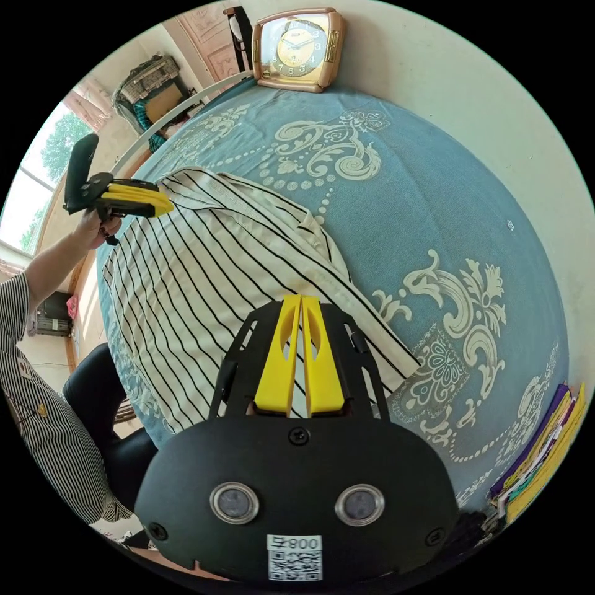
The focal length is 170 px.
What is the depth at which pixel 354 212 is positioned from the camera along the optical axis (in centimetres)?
20.9

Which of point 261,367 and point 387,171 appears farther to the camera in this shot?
point 387,171

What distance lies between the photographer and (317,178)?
22.5 cm

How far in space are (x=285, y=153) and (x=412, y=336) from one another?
35.3 cm

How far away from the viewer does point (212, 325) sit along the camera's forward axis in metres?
0.21

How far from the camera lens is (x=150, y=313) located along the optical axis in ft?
0.75

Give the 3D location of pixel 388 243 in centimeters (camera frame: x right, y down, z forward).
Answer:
(11.3, -7.4, 19.7)

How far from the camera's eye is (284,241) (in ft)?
0.67

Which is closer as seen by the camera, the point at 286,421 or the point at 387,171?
the point at 286,421

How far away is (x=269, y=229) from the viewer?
0.690ft

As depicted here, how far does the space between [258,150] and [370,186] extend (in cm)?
22.7

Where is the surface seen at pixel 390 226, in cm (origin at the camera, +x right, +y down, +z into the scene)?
(12.0, -9.9, 19.8)

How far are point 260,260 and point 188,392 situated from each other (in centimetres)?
20.5

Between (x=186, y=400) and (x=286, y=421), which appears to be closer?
(x=286, y=421)

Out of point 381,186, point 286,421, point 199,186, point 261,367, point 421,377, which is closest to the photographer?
point 286,421

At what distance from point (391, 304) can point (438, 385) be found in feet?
0.42

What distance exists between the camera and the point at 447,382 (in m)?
0.16

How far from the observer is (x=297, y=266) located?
0.20 meters

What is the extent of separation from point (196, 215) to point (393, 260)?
306 millimetres

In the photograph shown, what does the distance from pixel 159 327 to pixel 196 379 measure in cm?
10.8

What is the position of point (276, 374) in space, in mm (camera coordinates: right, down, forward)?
(-10, 31, 69)

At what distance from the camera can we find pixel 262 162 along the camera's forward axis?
24.8 cm

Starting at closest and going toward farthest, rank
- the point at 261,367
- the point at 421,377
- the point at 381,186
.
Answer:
1. the point at 261,367
2. the point at 421,377
3. the point at 381,186
